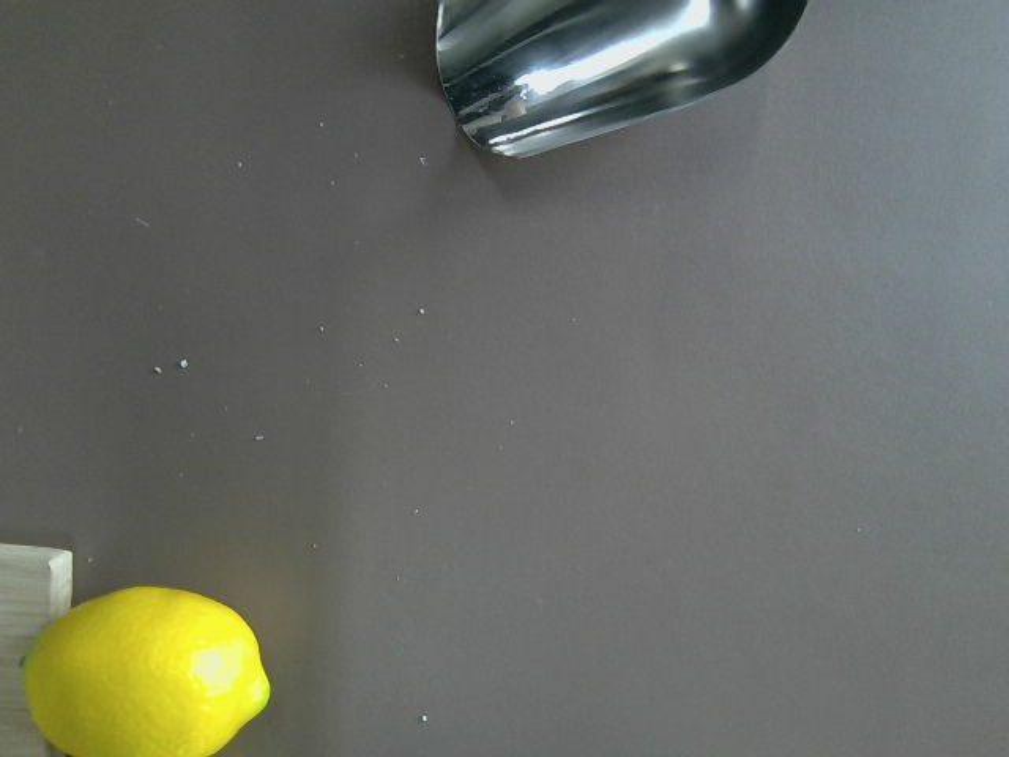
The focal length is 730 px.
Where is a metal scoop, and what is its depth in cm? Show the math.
Location: (541, 74)
Endpoints: (442, 78), (740, 78)
Size in pixels = 740 − 442 = 298 px
Real size ≈ 11.8 cm
Depth = focal length × real size / size in pixels = 730 × 11.8 / 298 = 28.9 cm
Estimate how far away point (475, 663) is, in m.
0.331
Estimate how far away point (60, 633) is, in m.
0.274
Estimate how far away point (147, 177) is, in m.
0.306
